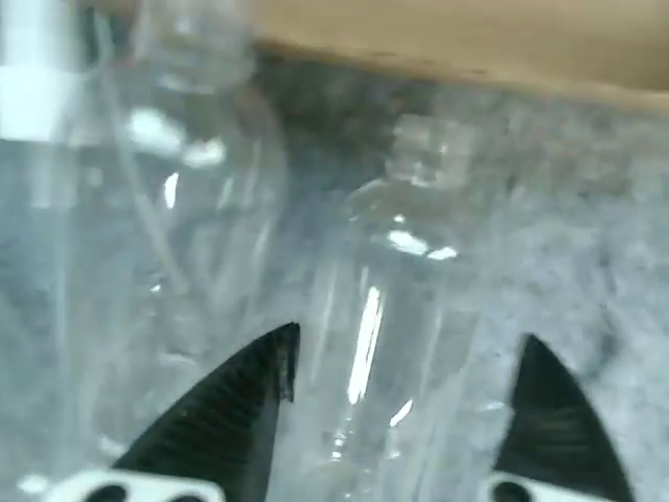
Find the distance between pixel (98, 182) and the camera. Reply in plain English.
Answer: From the viewpoint of this photo, pixel (98, 182) is 0.130 m away.
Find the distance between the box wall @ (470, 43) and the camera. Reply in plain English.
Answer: From the viewpoint of this photo, the box wall @ (470, 43) is 0.113 m away.
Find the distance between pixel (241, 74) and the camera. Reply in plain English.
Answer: From the viewpoint of this photo, pixel (241, 74) is 0.120 m away.
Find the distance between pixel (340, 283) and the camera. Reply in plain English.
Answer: From the viewpoint of this photo, pixel (340, 283) is 0.134 m away.
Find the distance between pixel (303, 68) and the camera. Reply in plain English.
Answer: From the viewpoint of this photo, pixel (303, 68) is 0.119 m away.
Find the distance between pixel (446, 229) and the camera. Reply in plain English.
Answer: From the viewpoint of this photo, pixel (446, 229) is 0.128 m away.
